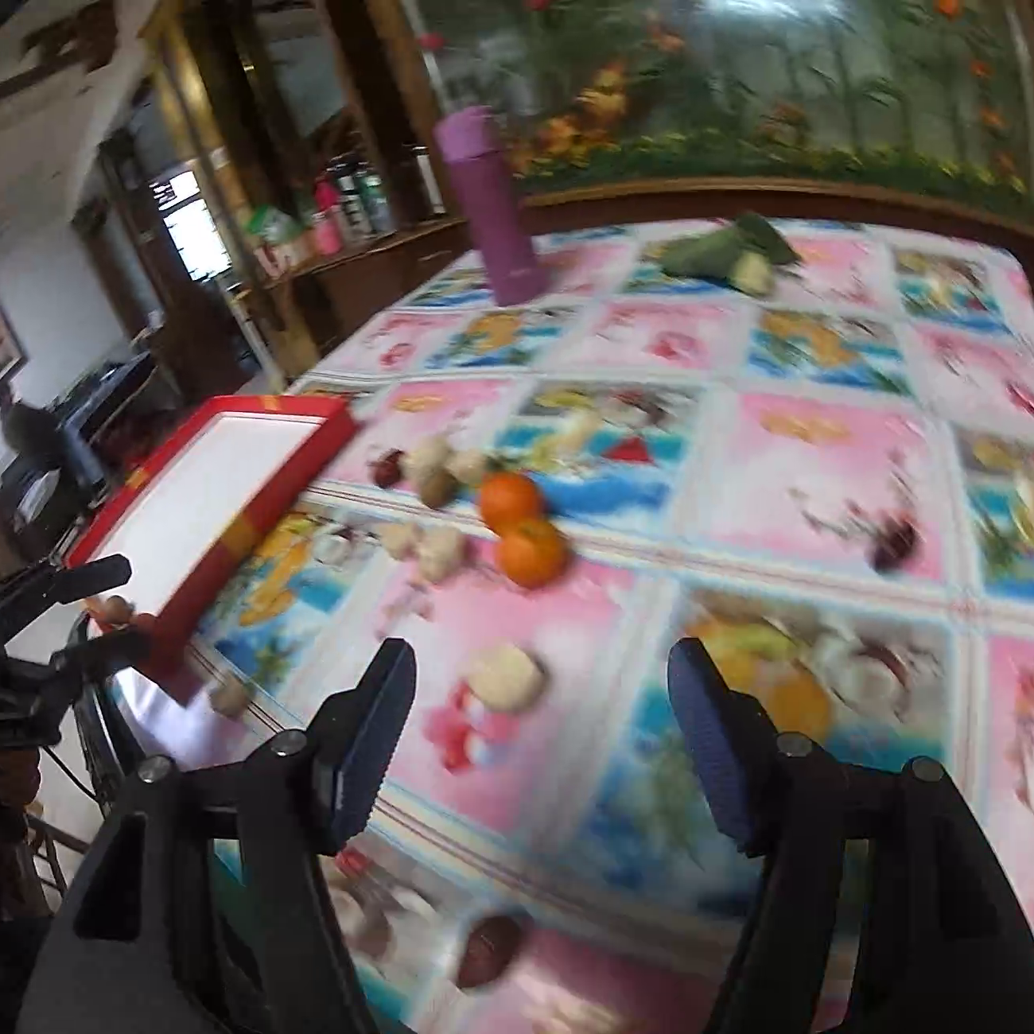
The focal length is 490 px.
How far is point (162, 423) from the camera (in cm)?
327.1
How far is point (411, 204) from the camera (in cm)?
142.5
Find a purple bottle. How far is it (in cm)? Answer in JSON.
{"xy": [467, 137], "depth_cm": 35.8}
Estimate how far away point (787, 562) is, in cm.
19.8
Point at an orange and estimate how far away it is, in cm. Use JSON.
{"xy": [511, 497], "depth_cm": 23.5}
